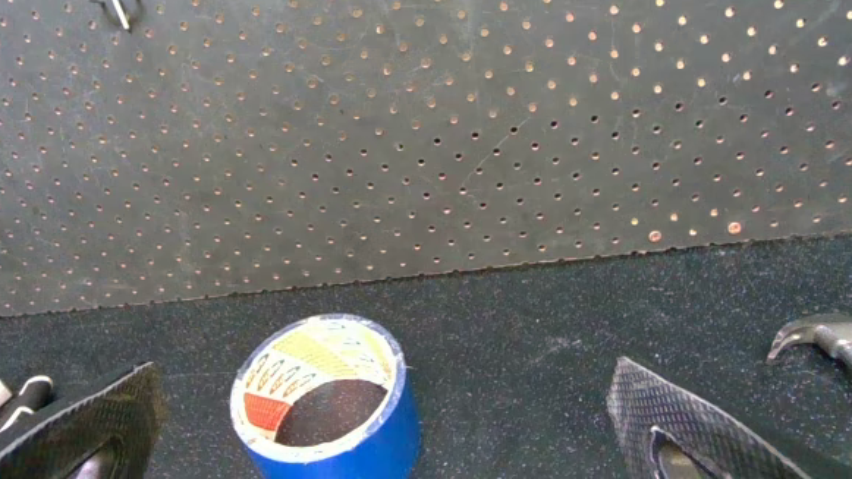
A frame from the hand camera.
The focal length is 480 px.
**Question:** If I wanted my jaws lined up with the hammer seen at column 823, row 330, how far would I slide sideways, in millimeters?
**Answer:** 222 right

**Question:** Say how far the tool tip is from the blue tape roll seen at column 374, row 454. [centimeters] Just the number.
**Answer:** 13.4

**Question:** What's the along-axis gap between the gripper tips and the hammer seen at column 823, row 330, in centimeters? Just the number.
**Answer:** 12.0

